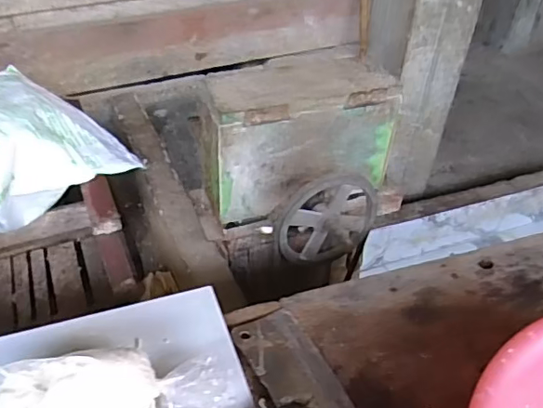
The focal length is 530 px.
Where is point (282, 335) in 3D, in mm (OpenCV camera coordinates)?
(12, 150, 603)

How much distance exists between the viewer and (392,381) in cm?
57.0

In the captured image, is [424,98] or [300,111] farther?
[424,98]

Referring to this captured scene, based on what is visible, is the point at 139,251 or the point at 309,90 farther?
the point at 139,251

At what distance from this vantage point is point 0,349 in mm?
539

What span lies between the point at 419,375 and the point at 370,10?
151.6 cm

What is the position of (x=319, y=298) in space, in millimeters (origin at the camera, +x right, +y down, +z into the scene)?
(59, 119, 663)

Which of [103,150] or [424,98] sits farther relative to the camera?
[424,98]

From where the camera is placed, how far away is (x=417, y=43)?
5.589 ft

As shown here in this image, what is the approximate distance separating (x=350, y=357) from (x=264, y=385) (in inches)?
4.23

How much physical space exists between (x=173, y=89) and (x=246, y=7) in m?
0.344

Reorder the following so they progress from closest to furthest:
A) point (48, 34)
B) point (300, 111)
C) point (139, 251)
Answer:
point (300, 111) → point (139, 251) → point (48, 34)

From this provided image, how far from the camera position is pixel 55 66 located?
4.861 ft

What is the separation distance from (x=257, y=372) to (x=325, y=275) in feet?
1.937

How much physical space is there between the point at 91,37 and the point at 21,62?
199 mm

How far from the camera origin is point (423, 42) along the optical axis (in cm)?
170.9

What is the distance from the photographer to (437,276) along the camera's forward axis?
688 mm

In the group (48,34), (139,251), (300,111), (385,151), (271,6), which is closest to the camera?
(300,111)

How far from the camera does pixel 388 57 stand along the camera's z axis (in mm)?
1785

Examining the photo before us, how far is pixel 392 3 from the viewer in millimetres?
1741

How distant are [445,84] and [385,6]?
32.7 centimetres

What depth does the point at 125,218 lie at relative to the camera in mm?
1318

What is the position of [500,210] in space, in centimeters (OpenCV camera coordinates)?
(81.5, 2.5, 193.4)
